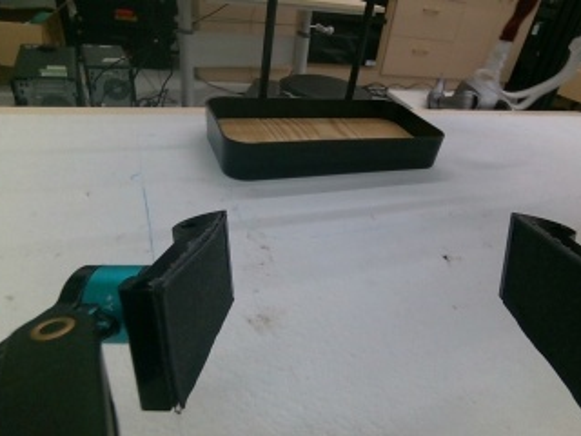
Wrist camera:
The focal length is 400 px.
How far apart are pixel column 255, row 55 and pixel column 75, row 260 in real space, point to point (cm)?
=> 194.9 cm
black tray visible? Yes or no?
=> Yes
